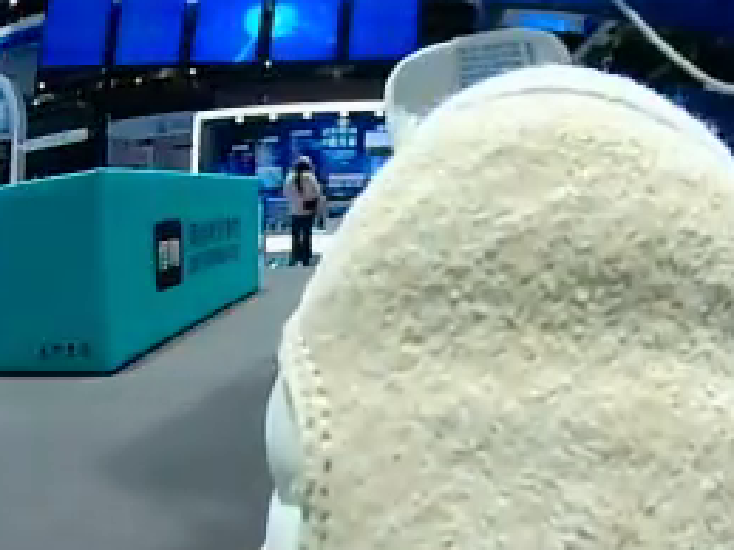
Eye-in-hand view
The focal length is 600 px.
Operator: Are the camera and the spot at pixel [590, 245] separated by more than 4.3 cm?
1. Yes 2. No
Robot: 1.
